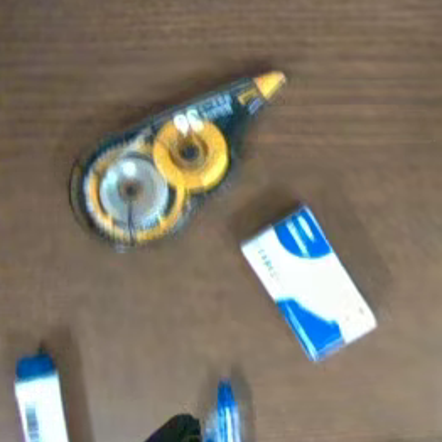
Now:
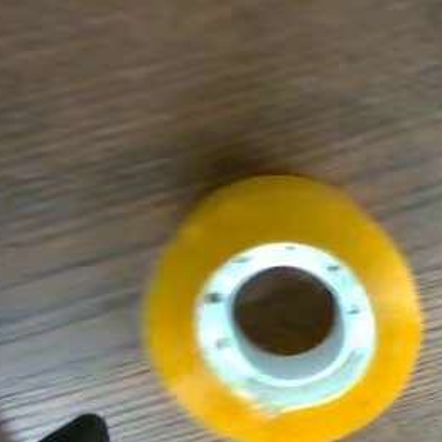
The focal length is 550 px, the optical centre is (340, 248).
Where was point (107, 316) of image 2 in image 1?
out of view
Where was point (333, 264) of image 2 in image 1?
out of view
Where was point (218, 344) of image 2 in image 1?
out of view
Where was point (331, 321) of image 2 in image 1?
out of view
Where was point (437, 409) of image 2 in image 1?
out of view
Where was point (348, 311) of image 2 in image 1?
out of view
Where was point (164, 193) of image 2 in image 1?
out of view
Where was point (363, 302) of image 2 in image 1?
out of view
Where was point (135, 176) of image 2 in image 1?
out of view
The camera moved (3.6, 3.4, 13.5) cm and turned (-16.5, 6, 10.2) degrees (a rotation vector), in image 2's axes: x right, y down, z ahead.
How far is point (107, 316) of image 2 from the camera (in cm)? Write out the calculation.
In image 1: out of view, so can't triangulate
Estimated depth ≈ 12.0 cm
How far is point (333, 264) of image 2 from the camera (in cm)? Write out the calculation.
In image 1: out of view, so can't triangulate
Estimated depth ≈ 10.4 cm
